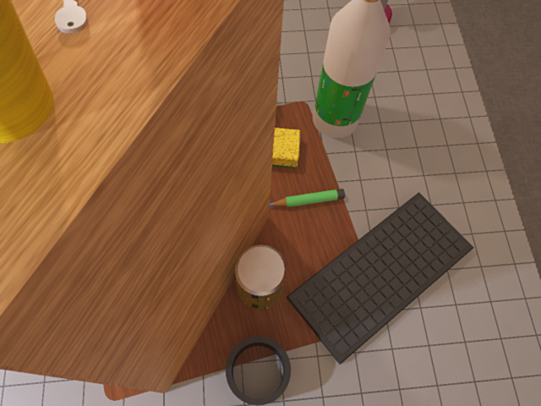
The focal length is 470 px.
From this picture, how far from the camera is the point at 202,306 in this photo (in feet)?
2.13

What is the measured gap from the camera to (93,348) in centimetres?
34.8

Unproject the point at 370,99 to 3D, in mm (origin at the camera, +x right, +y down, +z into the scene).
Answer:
(196, -202, 922)

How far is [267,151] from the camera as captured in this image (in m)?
0.58

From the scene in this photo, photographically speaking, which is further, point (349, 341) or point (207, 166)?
point (349, 341)

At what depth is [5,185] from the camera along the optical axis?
248mm

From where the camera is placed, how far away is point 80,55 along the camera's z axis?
0.28 m

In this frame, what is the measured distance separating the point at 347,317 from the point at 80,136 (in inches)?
22.48

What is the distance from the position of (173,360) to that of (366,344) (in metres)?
0.30

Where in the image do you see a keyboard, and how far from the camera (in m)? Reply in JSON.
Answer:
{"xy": [379, 277], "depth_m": 0.764}

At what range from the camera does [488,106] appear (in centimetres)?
196.8

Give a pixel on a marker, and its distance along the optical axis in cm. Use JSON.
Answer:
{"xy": [310, 198], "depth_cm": 81.5}

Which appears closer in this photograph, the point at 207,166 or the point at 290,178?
the point at 207,166

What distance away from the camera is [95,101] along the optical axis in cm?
27.0

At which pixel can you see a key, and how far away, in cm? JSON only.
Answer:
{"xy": [71, 18], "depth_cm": 29.0}

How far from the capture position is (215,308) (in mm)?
753

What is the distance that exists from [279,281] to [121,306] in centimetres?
32.7

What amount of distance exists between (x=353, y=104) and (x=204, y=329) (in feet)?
1.44

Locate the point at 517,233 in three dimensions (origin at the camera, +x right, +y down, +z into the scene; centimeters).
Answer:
(42.9, 5.2, 82.0)

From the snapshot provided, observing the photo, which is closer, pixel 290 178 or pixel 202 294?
pixel 202 294
